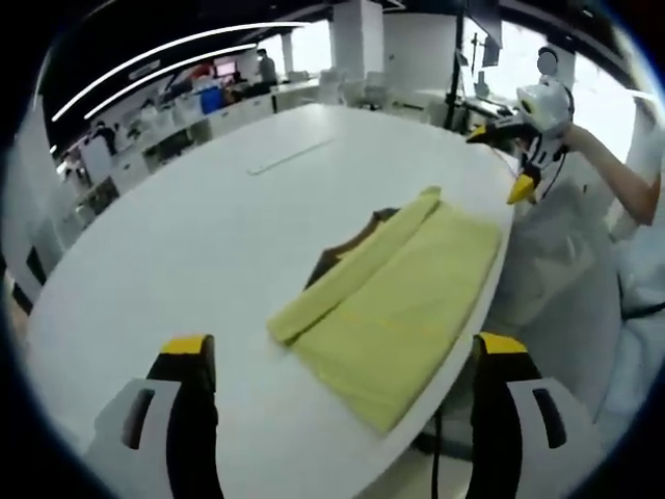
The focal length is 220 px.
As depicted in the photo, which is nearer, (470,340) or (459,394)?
(459,394)

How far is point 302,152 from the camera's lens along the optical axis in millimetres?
600

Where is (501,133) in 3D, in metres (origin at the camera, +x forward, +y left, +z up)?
(0.262, -0.269, 0.186)

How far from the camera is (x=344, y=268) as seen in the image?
0.944 feet

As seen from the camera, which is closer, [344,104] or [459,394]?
[459,394]

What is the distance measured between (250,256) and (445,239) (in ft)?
1.01

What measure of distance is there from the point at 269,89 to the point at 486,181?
2.70 meters

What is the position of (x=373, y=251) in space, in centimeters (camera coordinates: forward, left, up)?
(31.6, -4.6, -0.9)

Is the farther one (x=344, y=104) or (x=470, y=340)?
(x=344, y=104)

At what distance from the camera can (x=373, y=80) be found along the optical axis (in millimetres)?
3126

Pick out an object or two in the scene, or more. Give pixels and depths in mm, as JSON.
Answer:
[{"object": "dark template", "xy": [326, 264], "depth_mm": 307}, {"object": "large white desk", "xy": [187, 239], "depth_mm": 364}, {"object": "yellow garment", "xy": [400, 312], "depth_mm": 247}]

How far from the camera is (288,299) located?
272mm

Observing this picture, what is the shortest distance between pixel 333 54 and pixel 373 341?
620.8 cm

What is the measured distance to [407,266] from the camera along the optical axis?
0.964ft

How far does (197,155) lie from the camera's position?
0.72 metres

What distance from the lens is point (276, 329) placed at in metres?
0.23

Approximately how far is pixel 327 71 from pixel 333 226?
2753 millimetres

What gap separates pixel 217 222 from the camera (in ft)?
1.28
